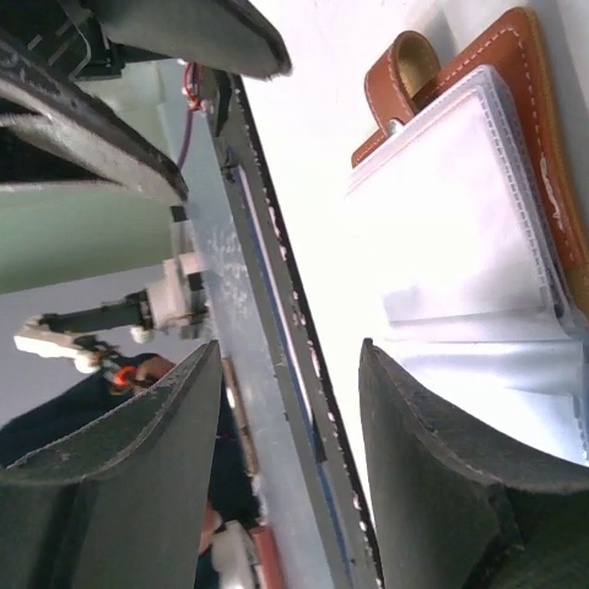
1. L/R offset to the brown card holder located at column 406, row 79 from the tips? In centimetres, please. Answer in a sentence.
The side offset from the fingertips to the brown card holder located at column 406, row 79 works out to 3.5 centimetres to the right.
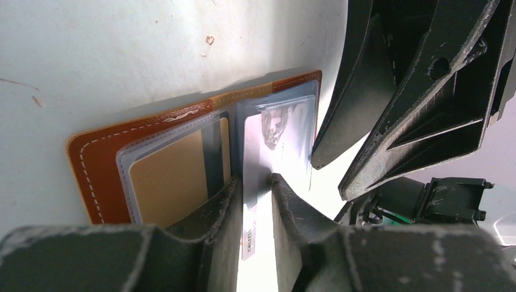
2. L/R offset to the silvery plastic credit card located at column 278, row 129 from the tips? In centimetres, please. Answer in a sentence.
The side offset from the fingertips to the silvery plastic credit card located at column 278, row 129 works out to 1.3 centimetres to the right.
